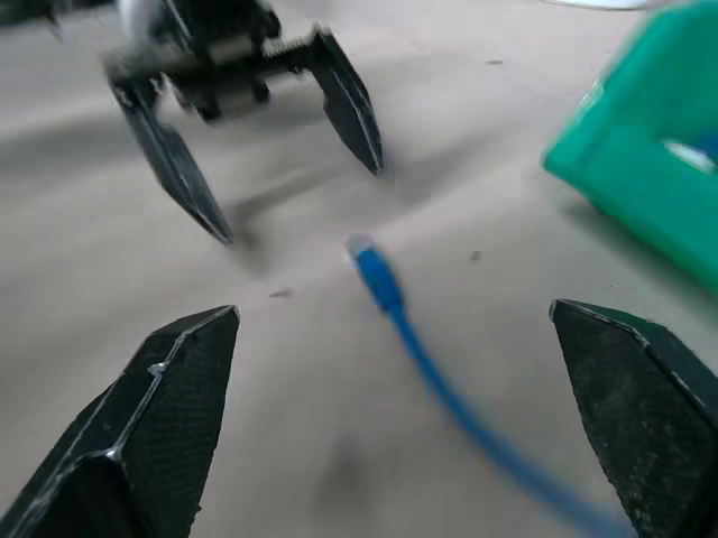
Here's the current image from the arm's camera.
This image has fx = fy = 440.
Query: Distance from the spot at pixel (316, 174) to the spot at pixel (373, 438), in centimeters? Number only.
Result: 14.1
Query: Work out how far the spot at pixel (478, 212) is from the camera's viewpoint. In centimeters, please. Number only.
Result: 19.9
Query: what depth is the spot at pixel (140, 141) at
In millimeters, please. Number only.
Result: 177
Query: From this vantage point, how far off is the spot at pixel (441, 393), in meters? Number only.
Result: 0.139
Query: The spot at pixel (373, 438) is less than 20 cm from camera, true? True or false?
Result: True.
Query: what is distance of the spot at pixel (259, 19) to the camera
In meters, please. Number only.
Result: 0.188
